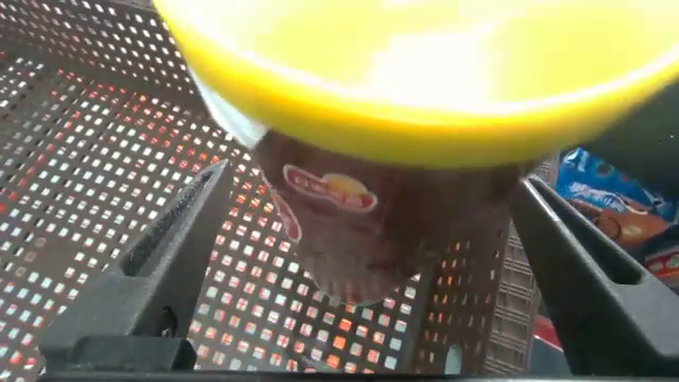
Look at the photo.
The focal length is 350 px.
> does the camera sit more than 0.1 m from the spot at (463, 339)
Yes
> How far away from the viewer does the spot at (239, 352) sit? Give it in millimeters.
214 mm
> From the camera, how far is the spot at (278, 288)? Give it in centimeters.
22.9 cm
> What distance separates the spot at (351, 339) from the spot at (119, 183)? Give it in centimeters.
20.6 cm
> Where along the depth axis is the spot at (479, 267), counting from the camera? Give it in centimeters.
17.9 cm
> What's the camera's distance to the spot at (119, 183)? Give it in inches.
10.3 in
